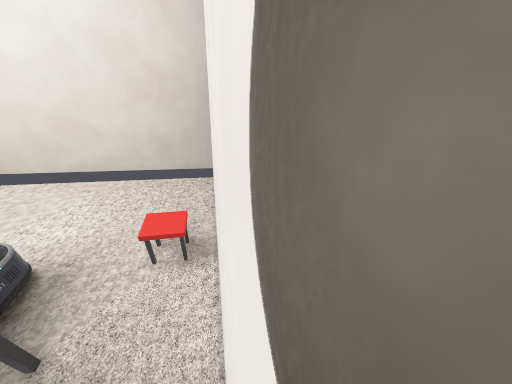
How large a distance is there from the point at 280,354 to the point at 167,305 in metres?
0.871

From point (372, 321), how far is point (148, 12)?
247.4cm

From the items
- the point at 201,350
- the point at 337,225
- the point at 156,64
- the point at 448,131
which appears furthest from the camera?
the point at 156,64

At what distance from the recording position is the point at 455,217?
0.126 metres

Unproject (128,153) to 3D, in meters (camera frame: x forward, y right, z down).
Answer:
(2.274, -1.513, -0.457)

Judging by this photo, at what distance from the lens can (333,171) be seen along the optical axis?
25.0 cm

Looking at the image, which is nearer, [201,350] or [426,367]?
[426,367]

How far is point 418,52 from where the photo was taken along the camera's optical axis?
14.2 centimetres

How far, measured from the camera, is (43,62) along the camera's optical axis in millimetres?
1700

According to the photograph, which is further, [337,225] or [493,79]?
[337,225]

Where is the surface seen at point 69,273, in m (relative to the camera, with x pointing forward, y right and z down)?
(1.246, -1.213, 0.530)

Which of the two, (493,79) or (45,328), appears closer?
(493,79)

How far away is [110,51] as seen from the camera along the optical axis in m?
1.750

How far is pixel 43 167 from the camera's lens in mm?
2168

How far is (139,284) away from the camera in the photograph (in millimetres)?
1220

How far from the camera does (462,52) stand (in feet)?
0.386

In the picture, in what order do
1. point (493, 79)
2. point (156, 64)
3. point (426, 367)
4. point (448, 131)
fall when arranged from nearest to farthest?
point (493, 79) → point (448, 131) → point (426, 367) → point (156, 64)

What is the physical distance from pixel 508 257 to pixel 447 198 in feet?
0.135

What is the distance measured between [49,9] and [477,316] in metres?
2.760

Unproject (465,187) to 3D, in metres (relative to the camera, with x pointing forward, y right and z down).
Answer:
(0.120, 0.131, -0.003)

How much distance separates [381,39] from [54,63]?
104.93 inches

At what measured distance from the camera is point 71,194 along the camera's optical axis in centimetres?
191.7

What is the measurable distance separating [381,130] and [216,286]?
51.85 inches
